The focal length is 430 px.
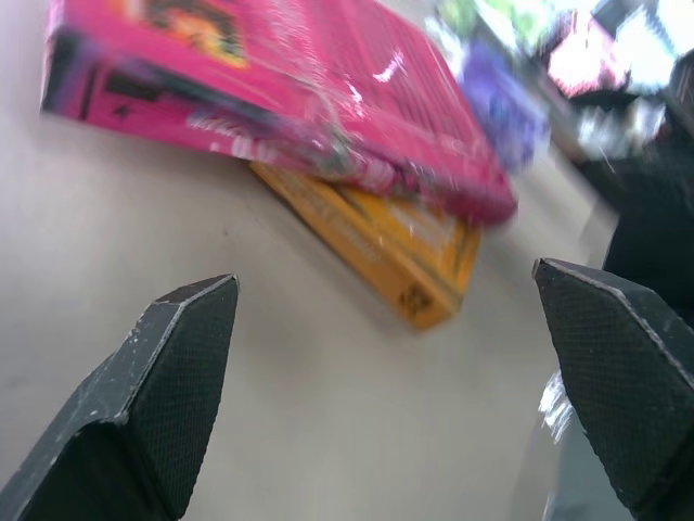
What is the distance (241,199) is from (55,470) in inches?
5.40

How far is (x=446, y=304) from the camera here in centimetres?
18.6

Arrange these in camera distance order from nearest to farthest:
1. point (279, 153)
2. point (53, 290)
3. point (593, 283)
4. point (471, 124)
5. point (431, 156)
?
point (593, 283)
point (53, 290)
point (279, 153)
point (431, 156)
point (471, 124)

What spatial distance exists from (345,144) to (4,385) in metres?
0.131

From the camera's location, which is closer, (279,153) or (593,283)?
(593,283)

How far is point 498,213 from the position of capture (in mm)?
249

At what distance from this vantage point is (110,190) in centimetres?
13.9

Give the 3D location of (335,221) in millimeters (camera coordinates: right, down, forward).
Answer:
(-5, -17, 183)

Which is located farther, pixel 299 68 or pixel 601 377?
pixel 299 68

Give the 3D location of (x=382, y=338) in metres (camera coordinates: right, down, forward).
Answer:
(0.015, 0.032, 0.182)

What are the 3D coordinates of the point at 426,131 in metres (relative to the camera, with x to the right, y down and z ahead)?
(0.043, -0.070, 0.229)

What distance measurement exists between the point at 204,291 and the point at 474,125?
0.247 m

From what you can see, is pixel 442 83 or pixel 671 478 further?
pixel 442 83

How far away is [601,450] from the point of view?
0.073 metres

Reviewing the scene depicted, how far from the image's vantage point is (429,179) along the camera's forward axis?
0.673ft

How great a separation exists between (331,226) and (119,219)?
0.082 meters

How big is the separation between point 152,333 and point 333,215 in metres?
0.122

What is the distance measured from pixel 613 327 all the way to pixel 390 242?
118 millimetres

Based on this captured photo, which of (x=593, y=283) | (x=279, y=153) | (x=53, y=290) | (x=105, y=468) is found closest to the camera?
(x=105, y=468)

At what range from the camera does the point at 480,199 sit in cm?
23.5

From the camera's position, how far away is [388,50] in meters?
0.258

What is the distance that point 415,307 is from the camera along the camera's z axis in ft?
0.626

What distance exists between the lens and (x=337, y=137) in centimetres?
16.9
